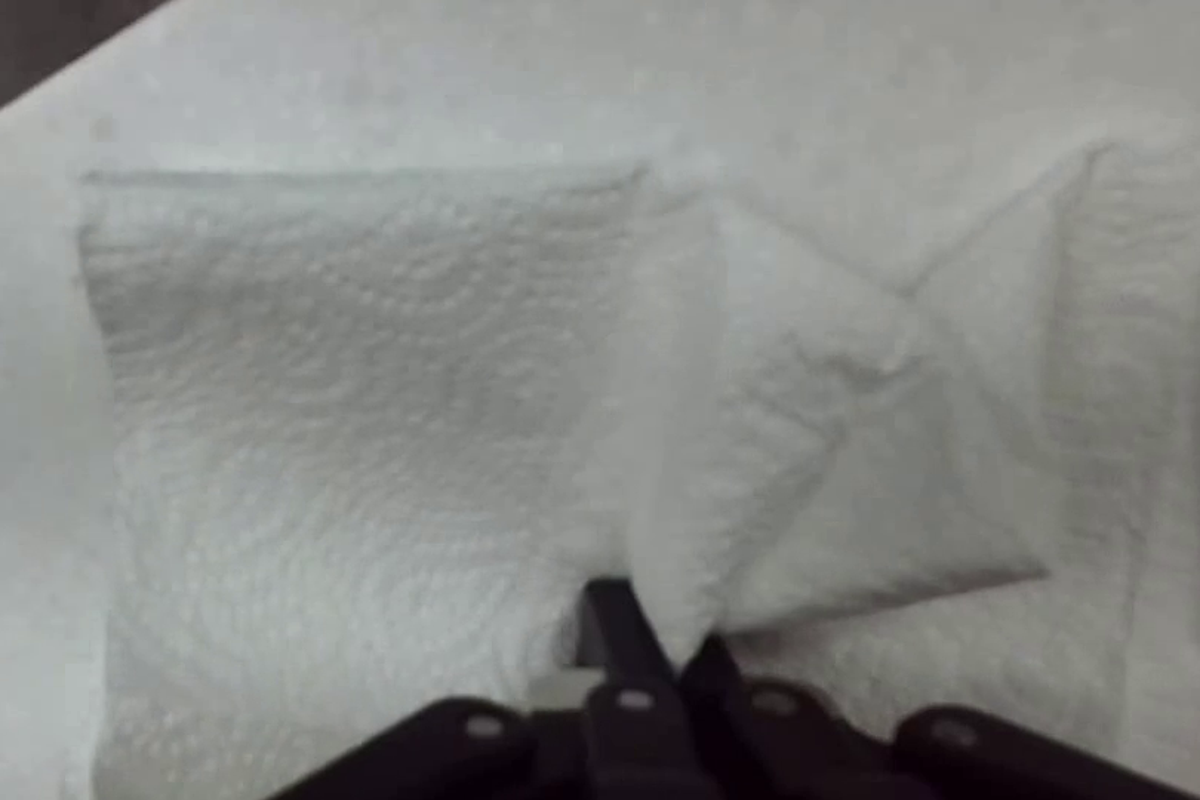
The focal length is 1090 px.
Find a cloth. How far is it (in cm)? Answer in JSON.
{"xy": [500, 382], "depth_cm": 16.1}
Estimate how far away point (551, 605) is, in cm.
17.6
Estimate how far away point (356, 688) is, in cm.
18.3
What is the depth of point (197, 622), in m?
0.184
